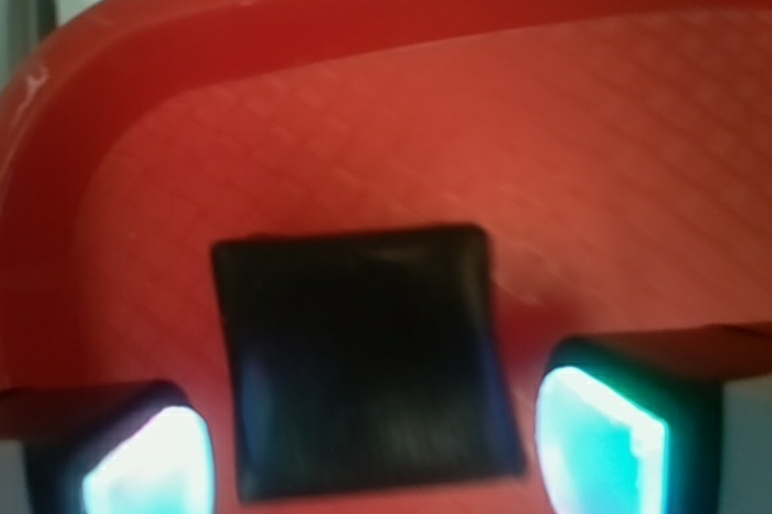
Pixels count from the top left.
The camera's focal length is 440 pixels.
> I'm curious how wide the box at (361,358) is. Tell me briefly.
Looks like 4.0 cm.
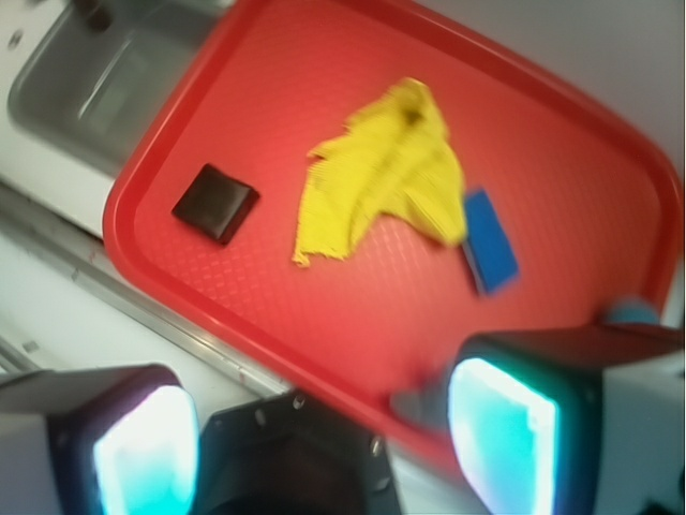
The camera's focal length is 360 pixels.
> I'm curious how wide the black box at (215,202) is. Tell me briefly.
Looks like 4.3 cm.
